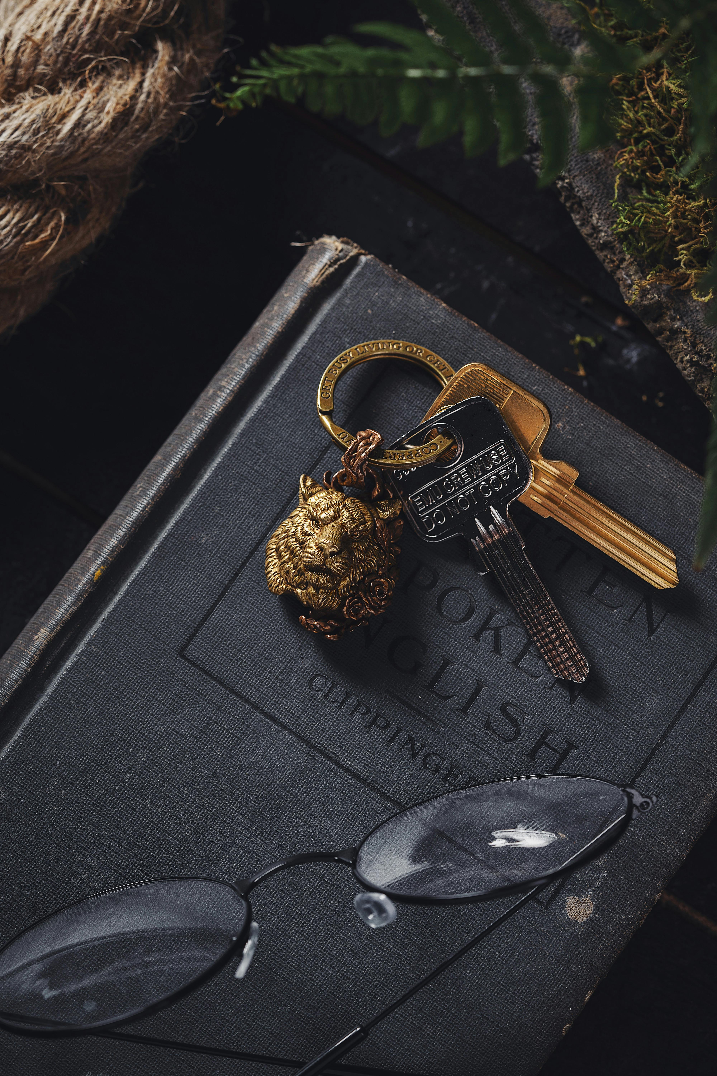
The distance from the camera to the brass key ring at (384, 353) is 20.5 centimeters.
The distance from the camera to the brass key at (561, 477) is 20.3 centimeters.
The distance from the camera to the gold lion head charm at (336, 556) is 19.6 centimeters.
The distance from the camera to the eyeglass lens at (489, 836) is 19.6 centimeters.
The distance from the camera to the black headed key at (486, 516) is 20.4 centimeters.
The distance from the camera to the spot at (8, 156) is 19.4 centimeters.
